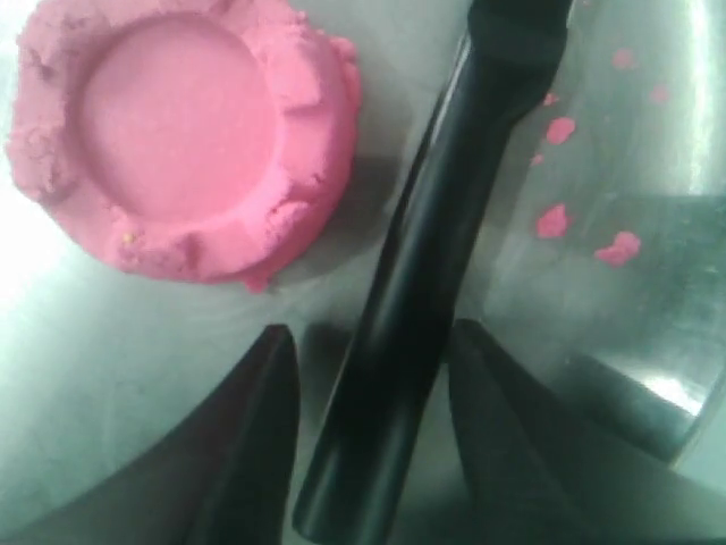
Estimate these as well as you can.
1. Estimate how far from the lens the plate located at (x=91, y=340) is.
~0.125 metres
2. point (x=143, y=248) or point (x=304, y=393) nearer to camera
point (x=143, y=248)
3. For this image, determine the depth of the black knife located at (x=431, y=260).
~0.111 metres
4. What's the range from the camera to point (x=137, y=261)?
~0.101 metres
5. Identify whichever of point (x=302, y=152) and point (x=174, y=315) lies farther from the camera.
point (x=174, y=315)
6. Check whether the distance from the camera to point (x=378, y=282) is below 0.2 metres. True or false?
true
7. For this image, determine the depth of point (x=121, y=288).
~0.125 metres
